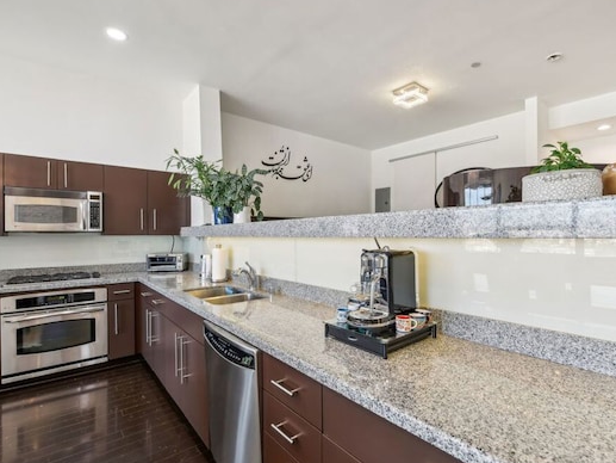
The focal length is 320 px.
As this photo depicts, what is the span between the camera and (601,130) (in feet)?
12.7

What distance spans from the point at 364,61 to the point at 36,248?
11.9ft

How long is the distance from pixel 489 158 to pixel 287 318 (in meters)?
4.21

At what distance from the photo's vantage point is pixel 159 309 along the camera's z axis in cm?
258

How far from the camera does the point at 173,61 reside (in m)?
3.04

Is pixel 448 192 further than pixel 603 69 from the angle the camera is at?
No

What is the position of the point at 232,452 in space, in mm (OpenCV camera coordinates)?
(-333, 989, 1464)

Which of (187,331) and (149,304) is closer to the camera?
(187,331)

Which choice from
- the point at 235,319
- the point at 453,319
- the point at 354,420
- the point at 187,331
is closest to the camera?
the point at 354,420

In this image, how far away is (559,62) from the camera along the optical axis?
2.95 m

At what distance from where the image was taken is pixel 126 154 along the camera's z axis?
3.57 m

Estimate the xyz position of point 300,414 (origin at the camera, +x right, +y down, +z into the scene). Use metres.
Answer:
(-0.02, 0.59, 1.05)

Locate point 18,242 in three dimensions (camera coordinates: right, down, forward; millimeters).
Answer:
(-2717, 107, 3147)

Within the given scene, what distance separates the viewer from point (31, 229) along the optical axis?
2.89 m

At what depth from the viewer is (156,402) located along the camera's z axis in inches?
97.1

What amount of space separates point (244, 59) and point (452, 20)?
1768 mm

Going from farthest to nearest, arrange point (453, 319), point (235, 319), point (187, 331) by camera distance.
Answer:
point (187, 331), point (235, 319), point (453, 319)

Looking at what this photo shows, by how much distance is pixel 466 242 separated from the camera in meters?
1.19

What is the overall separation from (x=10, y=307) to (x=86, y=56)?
2.23m

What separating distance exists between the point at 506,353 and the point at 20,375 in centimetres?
348

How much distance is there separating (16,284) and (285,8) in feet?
10.0

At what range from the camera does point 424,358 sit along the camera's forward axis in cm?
100

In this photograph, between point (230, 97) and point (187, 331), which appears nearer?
point (187, 331)
